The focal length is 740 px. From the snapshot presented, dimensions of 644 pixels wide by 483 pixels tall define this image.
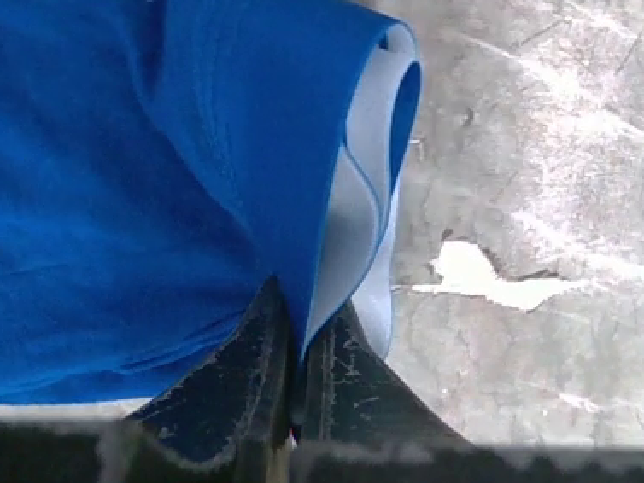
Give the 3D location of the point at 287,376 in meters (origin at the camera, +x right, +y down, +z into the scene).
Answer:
(-0.004, 0.017, 0.097)

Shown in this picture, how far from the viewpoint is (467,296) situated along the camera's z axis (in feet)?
0.549

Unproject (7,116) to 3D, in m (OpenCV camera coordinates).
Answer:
(-0.058, -0.023, 0.137)

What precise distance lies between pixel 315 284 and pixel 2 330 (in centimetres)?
7.5

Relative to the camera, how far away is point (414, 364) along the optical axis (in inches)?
6.85

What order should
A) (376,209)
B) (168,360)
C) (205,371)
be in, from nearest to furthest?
(205,371) < (376,209) < (168,360)

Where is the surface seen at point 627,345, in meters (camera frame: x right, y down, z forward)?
(0.073, 0.025, 0.174)

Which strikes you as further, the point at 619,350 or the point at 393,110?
the point at 619,350

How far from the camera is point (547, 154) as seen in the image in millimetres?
155

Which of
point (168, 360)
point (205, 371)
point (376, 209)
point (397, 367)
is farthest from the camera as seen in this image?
point (397, 367)

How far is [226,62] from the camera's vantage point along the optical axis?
117mm

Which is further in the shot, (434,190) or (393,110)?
(434,190)

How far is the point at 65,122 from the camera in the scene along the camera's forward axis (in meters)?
0.138

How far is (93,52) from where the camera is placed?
0.135 m

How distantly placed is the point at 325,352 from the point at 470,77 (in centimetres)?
7.3

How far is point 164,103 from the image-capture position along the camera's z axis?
0.132 m

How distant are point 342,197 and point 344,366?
0.095ft

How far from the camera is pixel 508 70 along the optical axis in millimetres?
147

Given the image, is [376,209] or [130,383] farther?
[130,383]

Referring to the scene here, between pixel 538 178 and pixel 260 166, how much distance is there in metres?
0.070

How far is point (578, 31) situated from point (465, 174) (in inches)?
1.44

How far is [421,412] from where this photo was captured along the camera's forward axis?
0.084 metres

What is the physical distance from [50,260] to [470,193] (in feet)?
0.287
